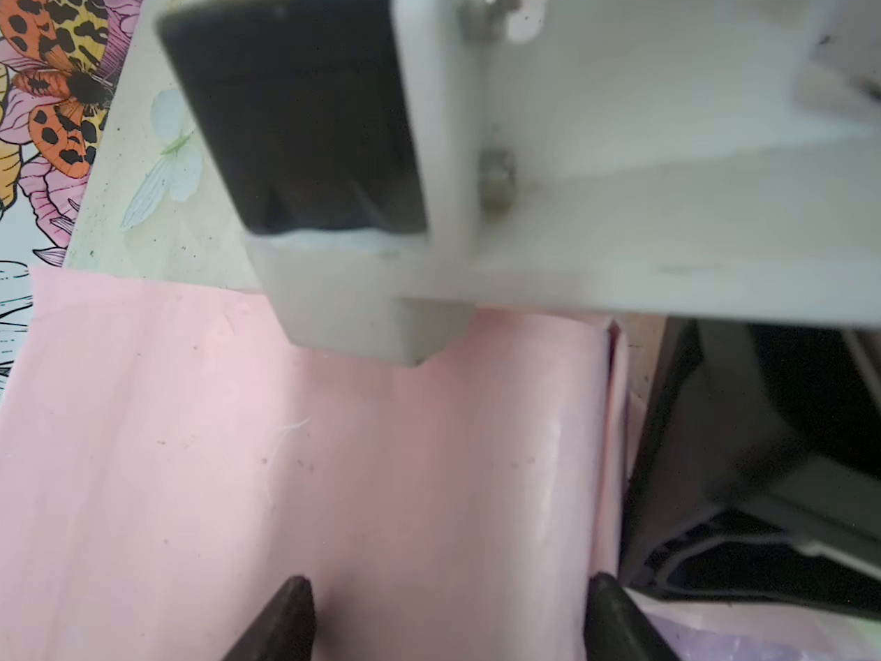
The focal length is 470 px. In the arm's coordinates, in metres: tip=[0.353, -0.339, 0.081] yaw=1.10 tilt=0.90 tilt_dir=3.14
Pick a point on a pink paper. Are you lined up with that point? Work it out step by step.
Pink paper: at (200, 458)
Where the gripper would land if lowered straight down: (447, 609)
Offset right in the image ≈ -0.069 m
Offset up in the image ≈ 0.029 m
Image right, in the arm's axes = (cos(yaw), sin(yaw)) = (cos(1.10), sin(1.10)) = (0.454, 0.891)
Image up, in the arm's axes = (-sin(yaw), cos(yaw)) = (-0.891, 0.454)
Move = offset right · image right + offset up · image up = -0.069 · (0.454, 0.891) + 0.029 · (-0.891, 0.454) = (-0.057, -0.048) m
Goal = tip + move = (0.353, -0.339) + (-0.057, -0.048) = (0.296, -0.387) m
Distance to move = √((-0.057)² + (-0.048)²) = 0.075 m
Lined up (within 0.02 m)? 0.075 ≥ 0.02, so no
